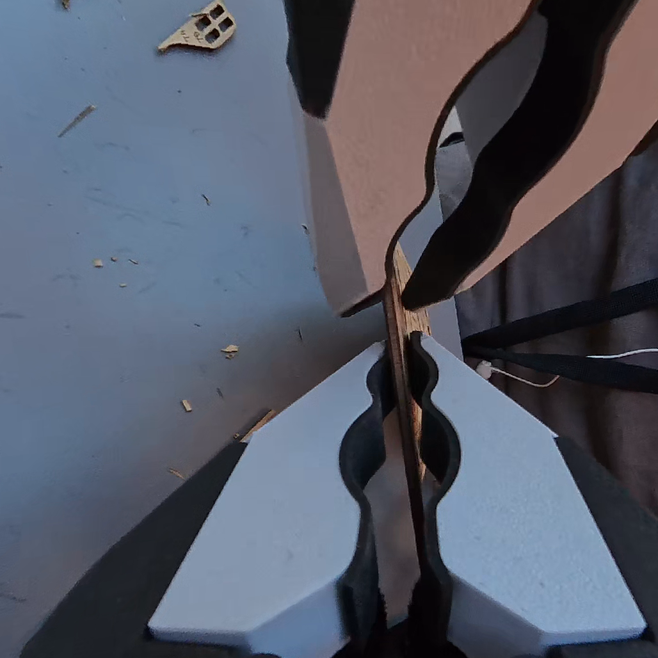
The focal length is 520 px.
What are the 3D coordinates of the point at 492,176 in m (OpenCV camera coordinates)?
(0.035, -0.031, 0.108)

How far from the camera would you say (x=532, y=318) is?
314mm

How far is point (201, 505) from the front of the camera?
0.084m

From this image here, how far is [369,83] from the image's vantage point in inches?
3.09

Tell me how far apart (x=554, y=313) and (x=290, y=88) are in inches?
7.54

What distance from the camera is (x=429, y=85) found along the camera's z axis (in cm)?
8.1

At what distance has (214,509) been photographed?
8.3 centimetres

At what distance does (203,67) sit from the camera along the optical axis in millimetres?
230

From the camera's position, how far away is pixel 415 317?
0.551 feet

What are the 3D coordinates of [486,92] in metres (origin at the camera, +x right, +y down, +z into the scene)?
(0.037, -0.053, 0.120)

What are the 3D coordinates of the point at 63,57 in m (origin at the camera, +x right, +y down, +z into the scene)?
(-0.081, -0.084, 0.191)

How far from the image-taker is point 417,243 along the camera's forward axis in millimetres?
311

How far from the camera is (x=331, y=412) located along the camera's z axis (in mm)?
103
